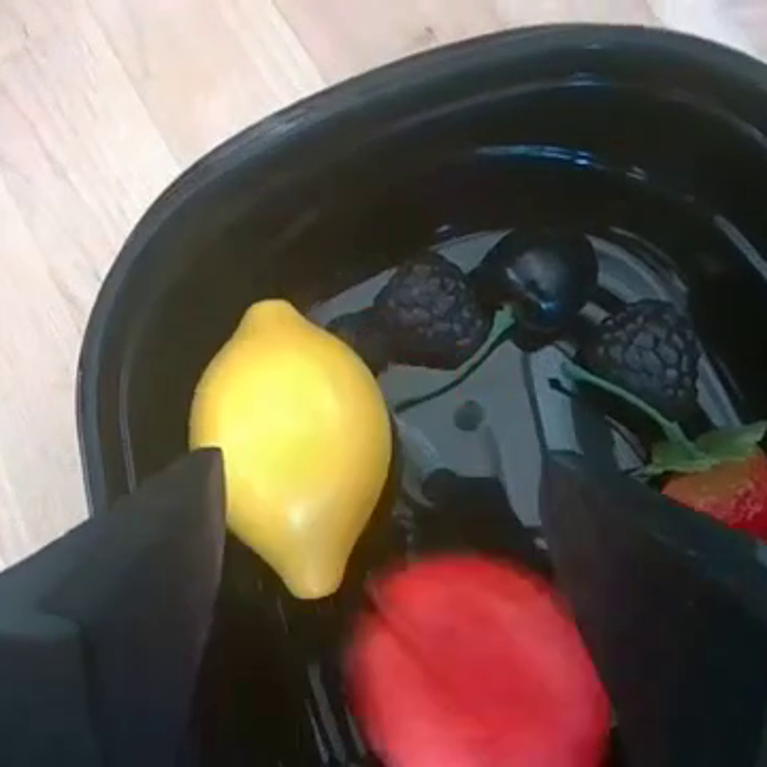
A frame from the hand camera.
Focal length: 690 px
From the camera, how far is the red fruit located at 733,491? Report lengths in inches. Approx. 5.5 in
Which direction and how far sideways to align the fingertips with the red fruit located at 733,491? Report lengths in inches. Right: 2.9 in
